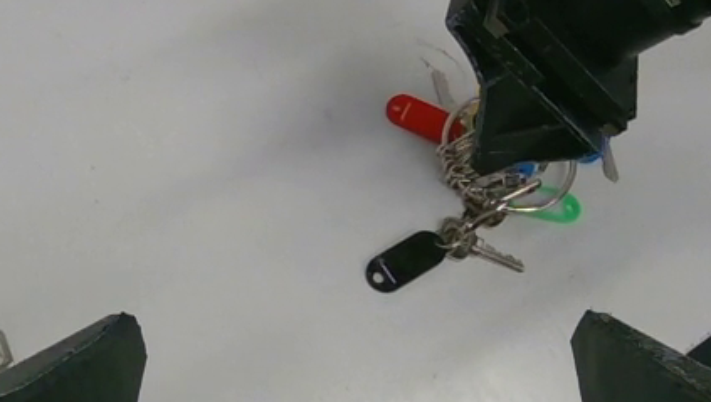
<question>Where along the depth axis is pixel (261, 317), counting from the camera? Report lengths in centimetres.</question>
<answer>37.7 cm</answer>
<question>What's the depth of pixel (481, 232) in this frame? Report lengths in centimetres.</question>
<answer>41.9 cm</answer>
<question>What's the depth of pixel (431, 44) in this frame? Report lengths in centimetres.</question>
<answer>48.1 cm</answer>
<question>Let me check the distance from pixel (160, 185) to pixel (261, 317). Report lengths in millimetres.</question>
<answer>94 mm</answer>
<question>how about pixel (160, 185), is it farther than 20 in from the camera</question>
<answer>no</answer>
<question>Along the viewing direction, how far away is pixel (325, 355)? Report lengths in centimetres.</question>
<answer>37.1 cm</answer>
